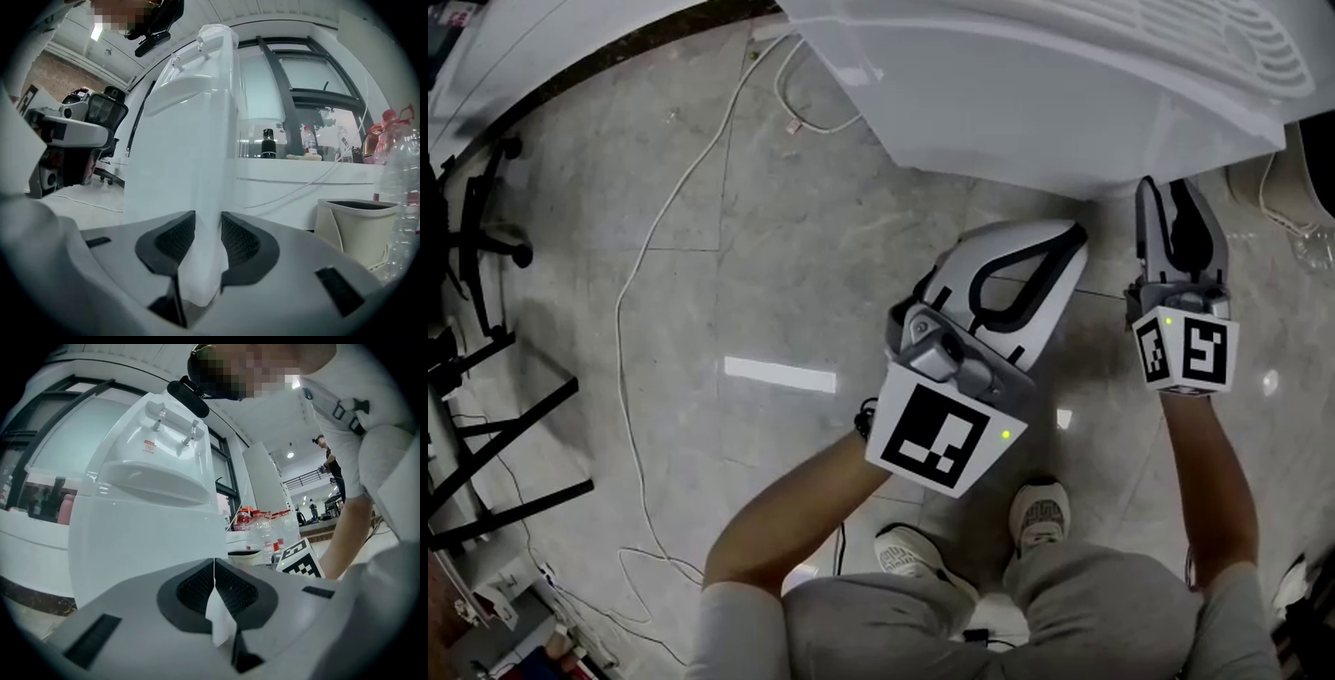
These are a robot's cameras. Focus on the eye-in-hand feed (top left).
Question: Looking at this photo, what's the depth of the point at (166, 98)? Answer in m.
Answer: It's 0.153 m away.

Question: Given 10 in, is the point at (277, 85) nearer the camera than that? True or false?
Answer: false

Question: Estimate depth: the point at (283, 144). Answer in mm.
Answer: The camera is 657 mm from the point at (283, 144).

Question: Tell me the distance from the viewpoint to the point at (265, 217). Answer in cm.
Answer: Estimated at 33.6 cm.

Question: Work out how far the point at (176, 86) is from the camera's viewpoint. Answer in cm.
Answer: 14.1 cm.

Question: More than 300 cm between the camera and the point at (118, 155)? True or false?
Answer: false

